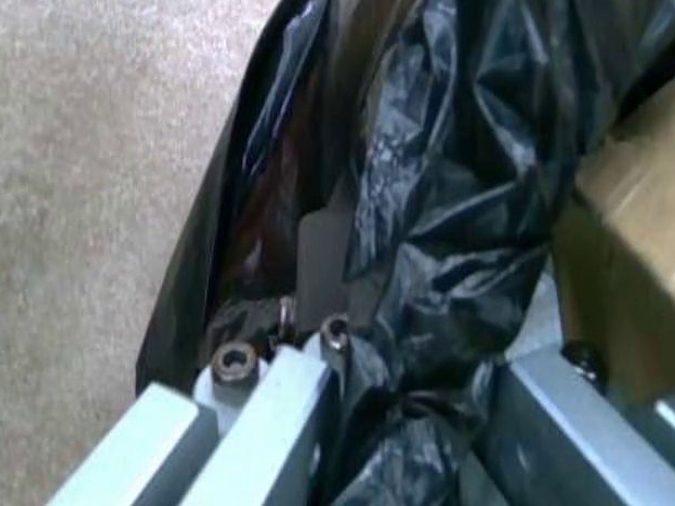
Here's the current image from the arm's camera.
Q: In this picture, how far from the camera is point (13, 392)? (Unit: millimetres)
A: 304 mm from the camera.
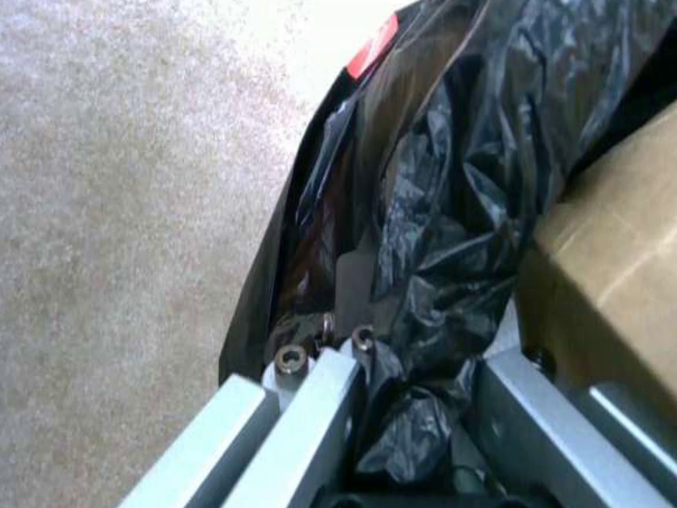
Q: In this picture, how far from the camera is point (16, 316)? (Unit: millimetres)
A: 305 mm from the camera.
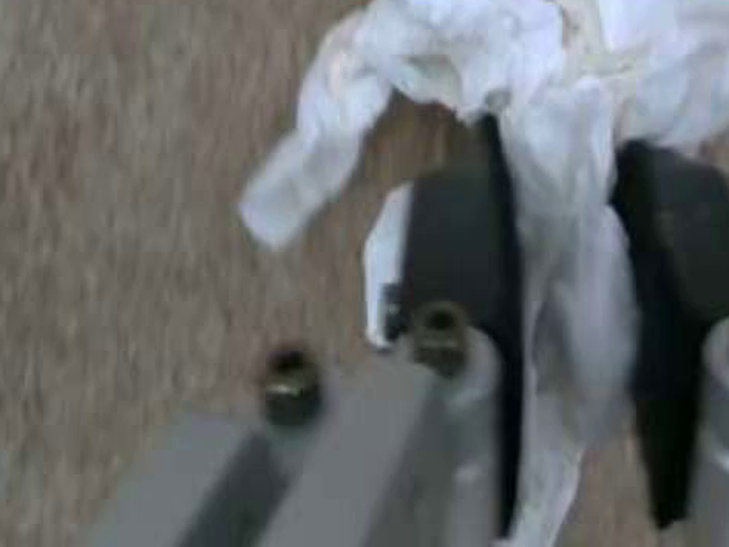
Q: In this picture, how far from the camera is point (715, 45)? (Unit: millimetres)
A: 105 mm from the camera.
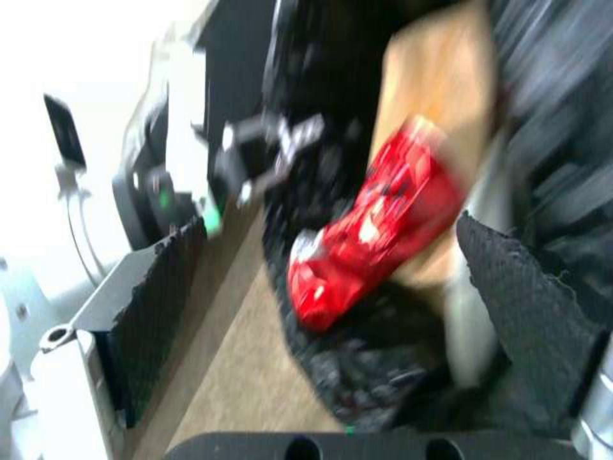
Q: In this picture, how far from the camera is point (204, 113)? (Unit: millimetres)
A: 243 mm from the camera.
